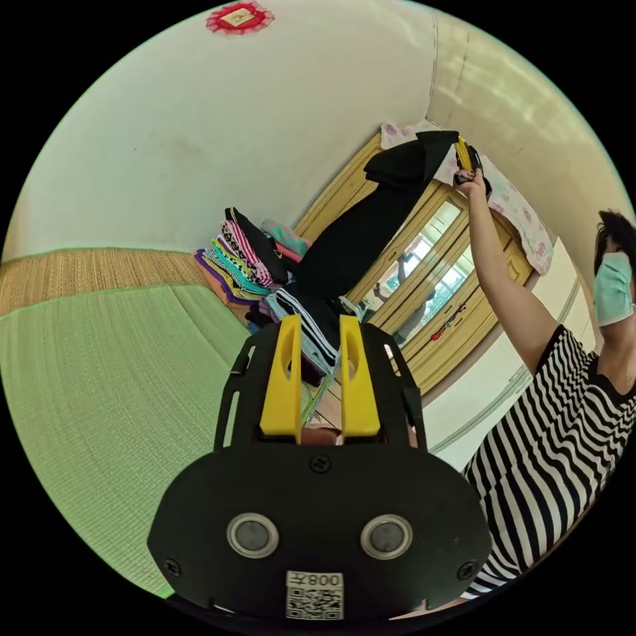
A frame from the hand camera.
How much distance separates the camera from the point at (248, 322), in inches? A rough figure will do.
34 in

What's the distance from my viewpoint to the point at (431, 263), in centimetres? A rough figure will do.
135 cm

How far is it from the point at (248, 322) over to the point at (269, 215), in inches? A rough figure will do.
35 in

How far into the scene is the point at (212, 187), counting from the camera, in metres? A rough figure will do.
0.72 m

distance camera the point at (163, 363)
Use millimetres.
439 mm

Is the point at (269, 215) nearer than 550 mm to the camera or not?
nope

